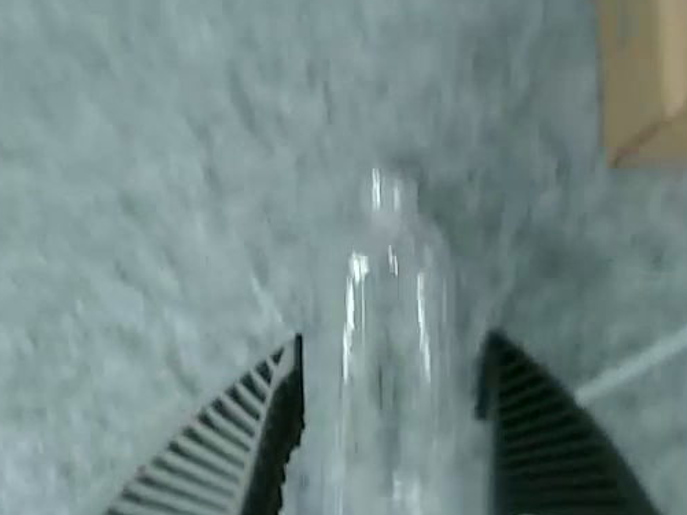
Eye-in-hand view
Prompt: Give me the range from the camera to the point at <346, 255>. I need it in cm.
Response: 21.3 cm

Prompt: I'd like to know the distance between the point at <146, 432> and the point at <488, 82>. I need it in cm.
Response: 17.0 cm

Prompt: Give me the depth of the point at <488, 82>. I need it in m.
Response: 0.221 m

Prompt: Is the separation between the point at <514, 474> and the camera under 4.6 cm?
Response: no

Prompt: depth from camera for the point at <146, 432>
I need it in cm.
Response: 21.1 cm

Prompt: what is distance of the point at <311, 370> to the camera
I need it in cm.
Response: 20.7 cm

